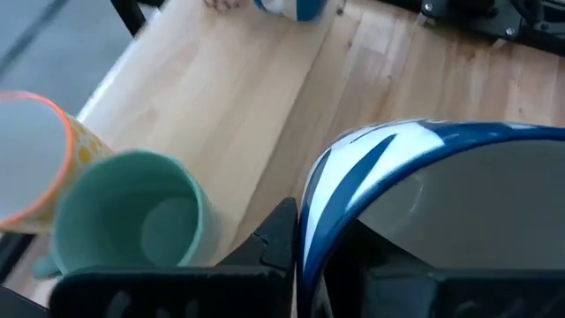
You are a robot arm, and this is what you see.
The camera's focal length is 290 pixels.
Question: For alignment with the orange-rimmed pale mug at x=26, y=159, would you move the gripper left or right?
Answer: left

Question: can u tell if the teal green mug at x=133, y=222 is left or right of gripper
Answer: left

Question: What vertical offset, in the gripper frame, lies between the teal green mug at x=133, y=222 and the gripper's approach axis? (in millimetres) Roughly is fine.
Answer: down by 76

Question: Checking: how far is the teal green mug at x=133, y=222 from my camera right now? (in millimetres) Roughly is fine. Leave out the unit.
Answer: 243

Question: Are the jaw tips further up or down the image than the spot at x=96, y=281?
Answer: up

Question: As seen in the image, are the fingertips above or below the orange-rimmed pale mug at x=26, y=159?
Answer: below

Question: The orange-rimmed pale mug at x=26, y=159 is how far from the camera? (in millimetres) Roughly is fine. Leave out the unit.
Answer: 168

